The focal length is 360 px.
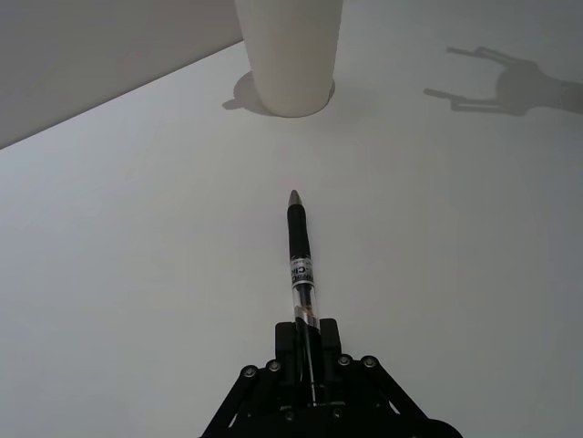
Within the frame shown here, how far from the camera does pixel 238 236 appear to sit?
9.27 inches

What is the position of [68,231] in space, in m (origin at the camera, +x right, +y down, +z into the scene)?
(-0.152, 0.012, 0.242)

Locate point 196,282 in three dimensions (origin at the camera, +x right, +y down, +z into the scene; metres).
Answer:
(-0.058, 0.041, 0.216)

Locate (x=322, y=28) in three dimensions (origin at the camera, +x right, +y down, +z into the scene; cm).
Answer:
(2.0, -12.9, 25.0)

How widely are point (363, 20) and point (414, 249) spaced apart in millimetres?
324

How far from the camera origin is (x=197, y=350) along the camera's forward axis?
190 mm

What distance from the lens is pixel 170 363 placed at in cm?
18.6

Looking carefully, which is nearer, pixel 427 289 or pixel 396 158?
pixel 427 289

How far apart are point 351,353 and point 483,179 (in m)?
0.162

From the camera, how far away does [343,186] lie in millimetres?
260

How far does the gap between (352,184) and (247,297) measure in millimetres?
111

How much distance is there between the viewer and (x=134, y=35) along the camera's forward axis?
326 millimetres

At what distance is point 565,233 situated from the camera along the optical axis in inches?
8.89

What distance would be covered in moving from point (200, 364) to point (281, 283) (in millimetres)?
62

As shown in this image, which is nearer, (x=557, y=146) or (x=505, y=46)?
(x=557, y=146)

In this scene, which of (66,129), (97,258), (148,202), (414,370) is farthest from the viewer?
(66,129)

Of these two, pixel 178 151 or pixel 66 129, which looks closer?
pixel 178 151

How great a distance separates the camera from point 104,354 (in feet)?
0.626

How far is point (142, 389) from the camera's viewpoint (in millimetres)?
179

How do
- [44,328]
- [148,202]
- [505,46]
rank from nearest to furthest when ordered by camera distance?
[44,328] < [148,202] < [505,46]

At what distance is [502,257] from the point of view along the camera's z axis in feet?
0.711

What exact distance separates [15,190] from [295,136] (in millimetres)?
217

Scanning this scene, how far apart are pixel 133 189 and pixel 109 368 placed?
0.128m
